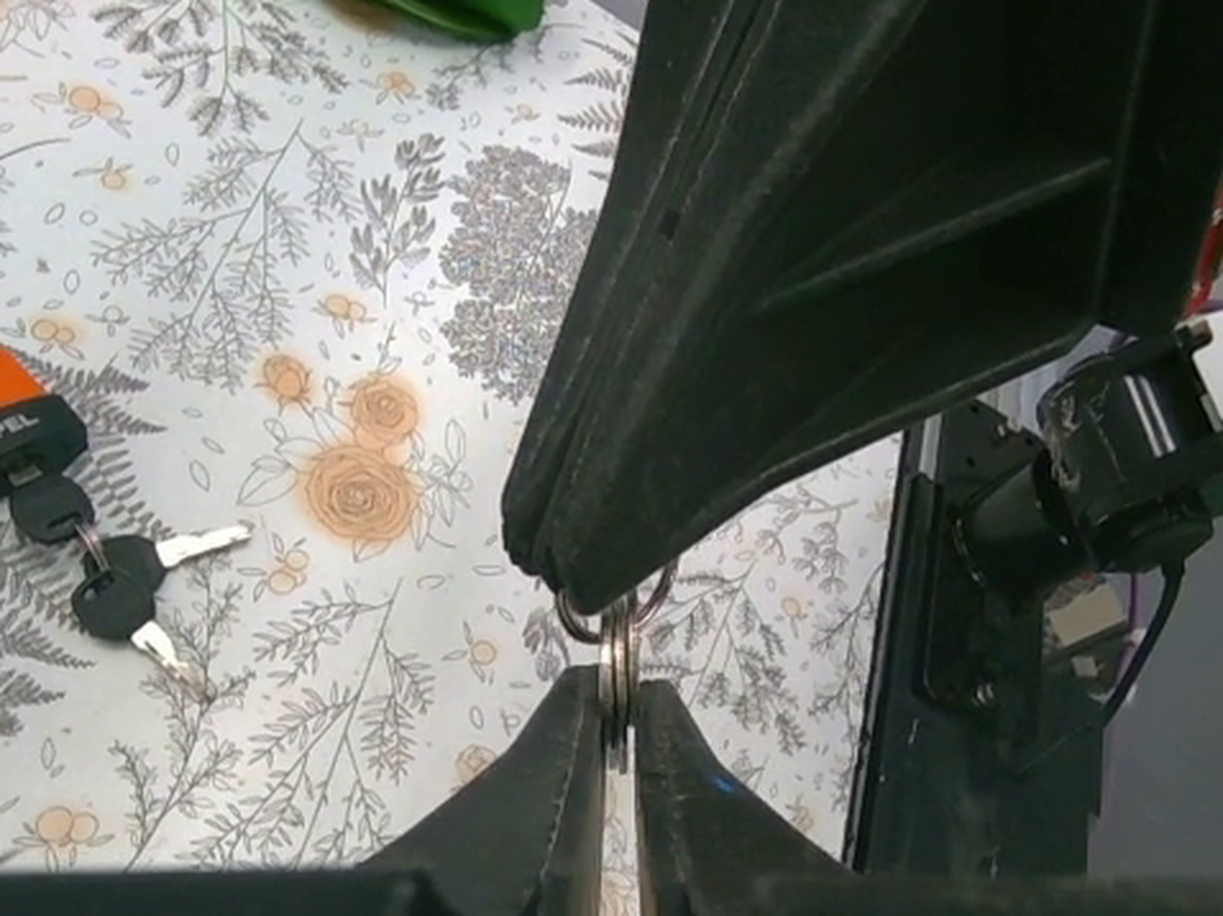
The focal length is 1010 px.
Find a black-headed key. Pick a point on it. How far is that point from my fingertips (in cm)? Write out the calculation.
Where the fingertips would meet: pixel (620, 696), depth ≈ 14.9 cm
Black-headed key: pixel (49, 502), depth ≈ 31.7 cm
Ahead = object depth - fingertip depth = 31.7 - 14.9 = 16.8 cm
Right of the fingertips ≈ -18.4 cm
Down from the fingertips ≈ -4.1 cm
Total distance = √(ahead² + right² + down²) = √(16.8² + (-18.4)² + (-4.1)²) = 25.3 cm
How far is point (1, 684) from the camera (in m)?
0.30
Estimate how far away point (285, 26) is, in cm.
47.0
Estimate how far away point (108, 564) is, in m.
0.32
